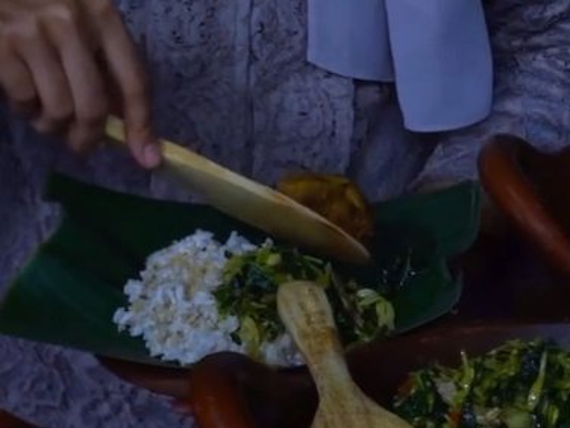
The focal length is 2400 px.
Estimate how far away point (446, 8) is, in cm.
206.9
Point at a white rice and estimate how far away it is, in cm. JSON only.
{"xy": [190, 304], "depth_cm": 184.3}
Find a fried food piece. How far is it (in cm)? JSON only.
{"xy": [332, 201], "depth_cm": 186.5}
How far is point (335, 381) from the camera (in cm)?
159.2
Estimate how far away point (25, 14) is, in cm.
180.9
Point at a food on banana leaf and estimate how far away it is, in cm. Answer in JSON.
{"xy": [235, 301], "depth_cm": 184.4}
